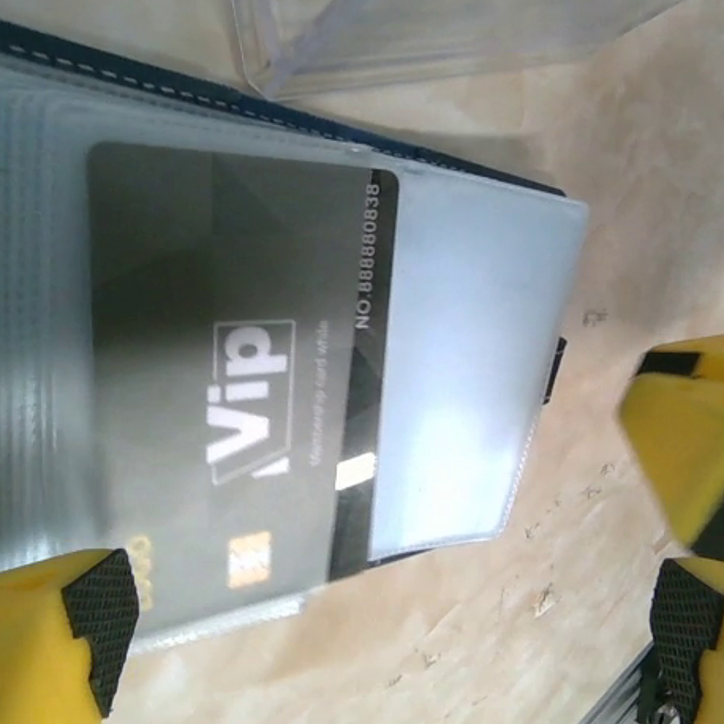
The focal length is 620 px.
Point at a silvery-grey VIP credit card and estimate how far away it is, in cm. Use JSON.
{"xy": [233, 274], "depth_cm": 10.5}
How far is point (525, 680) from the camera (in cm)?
25.1
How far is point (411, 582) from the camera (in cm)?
18.4
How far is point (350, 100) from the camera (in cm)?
12.6
